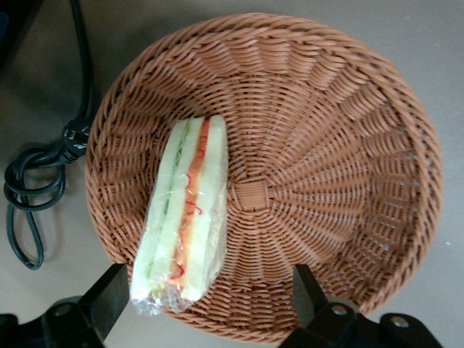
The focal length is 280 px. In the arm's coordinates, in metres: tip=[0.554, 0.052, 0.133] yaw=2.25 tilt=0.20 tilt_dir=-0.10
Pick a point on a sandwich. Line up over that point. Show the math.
Sandwich: at (184, 214)
Going straight down, the gripper lands at: (237, 196)
Error right in the image ≈ -0.030 m
Error up in the image ≈ 0.012 m, ignoring height (the point only appears below the landing spot because of the viewpoint)
Image right, in the arm's axes = (cos(yaw), sin(yaw)) = (cos(2.25), sin(2.25)) = (-0.628, 0.778)
Image up, in the arm's axes = (-sin(yaw), cos(yaw)) = (-0.778, -0.628)
Move = error right × image right + error up × image up = -0.030 × (-0.628, 0.778) + 0.012 × (-0.778, -0.628) = (0.010, -0.031) m
Goal = tip + move = (0.554, 0.052) + (0.010, -0.031) = (0.564, 0.021) m
Length of the move = √(0.010² + (-0.031)²) = 0.033 m
Lined up before the move (within 0.02 m)? 0.033 ≥ 0.02, so no
